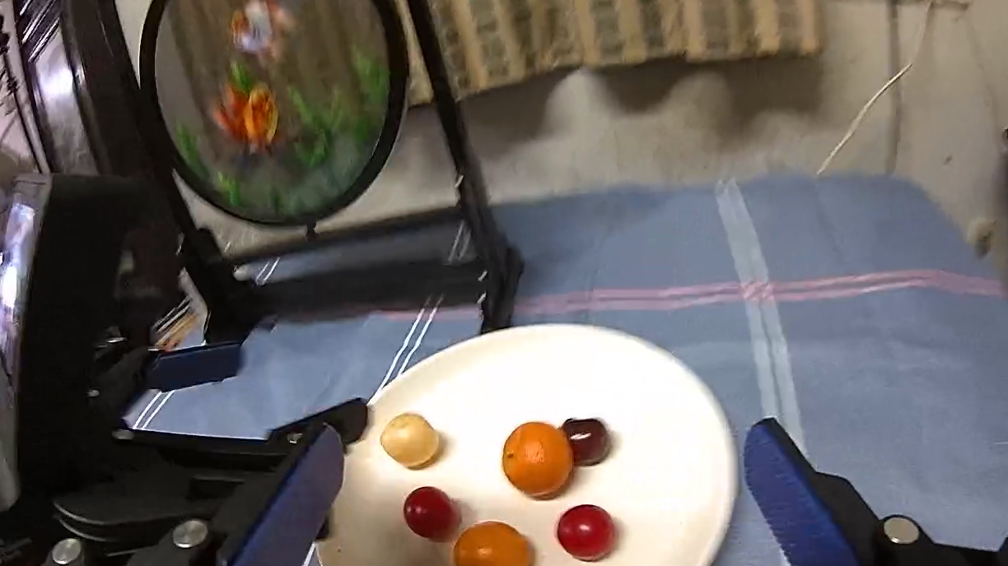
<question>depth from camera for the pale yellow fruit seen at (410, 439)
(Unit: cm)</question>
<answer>31.6 cm, roughly.</answer>
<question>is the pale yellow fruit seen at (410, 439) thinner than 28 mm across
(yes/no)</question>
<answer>No</answer>
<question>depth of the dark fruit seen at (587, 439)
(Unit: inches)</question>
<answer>The camera is 11.8 in from the dark fruit seen at (587, 439).</answer>
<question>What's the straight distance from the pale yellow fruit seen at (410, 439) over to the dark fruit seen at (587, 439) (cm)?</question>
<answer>Straight line: 11.6 cm.</answer>
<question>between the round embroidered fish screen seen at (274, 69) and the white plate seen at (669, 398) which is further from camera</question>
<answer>The round embroidered fish screen, I'd say.</answer>
